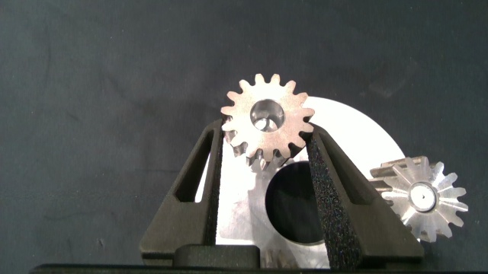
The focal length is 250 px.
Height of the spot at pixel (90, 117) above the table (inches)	0.0
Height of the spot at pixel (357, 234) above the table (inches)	3.6
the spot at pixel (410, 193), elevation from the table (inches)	1.5
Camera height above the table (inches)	6.5
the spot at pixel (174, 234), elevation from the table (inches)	3.7
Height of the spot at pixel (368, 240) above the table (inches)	3.6
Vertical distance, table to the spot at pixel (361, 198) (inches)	3.1
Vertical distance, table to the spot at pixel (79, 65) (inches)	0.0
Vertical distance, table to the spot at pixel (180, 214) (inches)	3.6
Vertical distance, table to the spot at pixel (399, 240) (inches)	3.6
